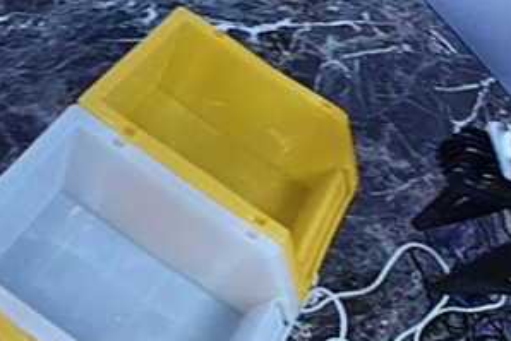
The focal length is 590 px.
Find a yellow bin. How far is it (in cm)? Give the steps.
Location: (256, 141)
Edges: (139, 44), (338, 220)
Size in the image = sqrt((338 - 139)^2 + (220 - 44)^2) = 266 px
Real size: about 18.3 cm
Depth = focal length * real size / size in the image = 590 * 18.3 / 266 = 40.6 cm
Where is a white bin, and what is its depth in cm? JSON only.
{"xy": [108, 257], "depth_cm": 35.8}
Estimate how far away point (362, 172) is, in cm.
48.3
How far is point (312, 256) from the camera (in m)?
0.376
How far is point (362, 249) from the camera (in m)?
0.435
